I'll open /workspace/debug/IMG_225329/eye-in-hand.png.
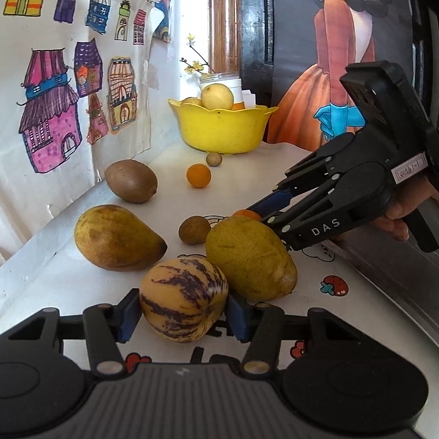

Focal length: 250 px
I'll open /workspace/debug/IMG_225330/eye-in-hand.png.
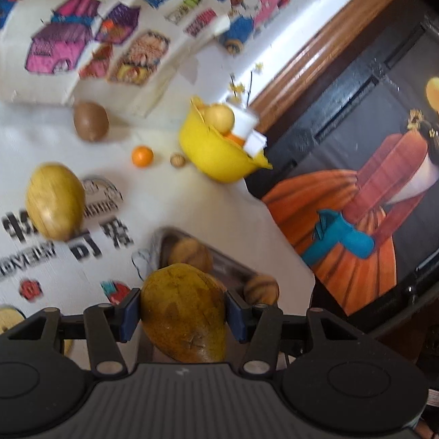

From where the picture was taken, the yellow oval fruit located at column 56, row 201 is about 7.0 inches away.
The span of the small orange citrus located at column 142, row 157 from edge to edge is 1.4 inches.
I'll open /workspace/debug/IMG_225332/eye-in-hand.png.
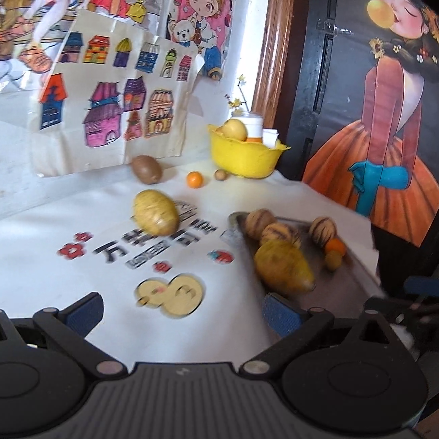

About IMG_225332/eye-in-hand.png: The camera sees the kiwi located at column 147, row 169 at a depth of 17.8 inches.
